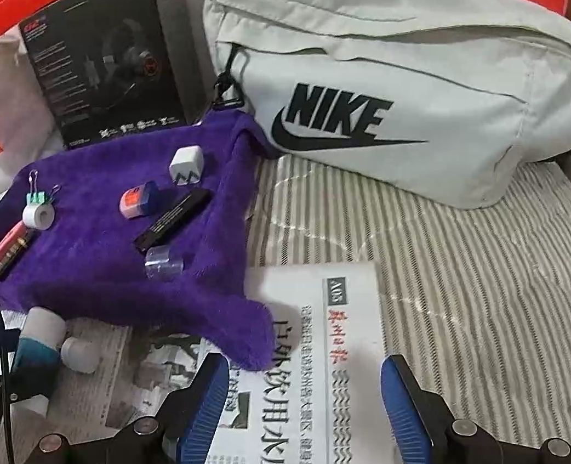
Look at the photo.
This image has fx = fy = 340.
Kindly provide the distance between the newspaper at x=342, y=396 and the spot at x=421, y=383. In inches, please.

About 1.9 in, straight-line.

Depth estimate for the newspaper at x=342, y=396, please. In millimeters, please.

It's 169 mm away.

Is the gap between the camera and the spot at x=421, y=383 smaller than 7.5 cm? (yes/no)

No

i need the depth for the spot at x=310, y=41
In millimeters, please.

Approximately 258 mm.

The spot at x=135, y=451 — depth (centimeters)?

Estimated at 6.1 cm.

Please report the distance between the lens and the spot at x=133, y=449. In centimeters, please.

6.1 cm.

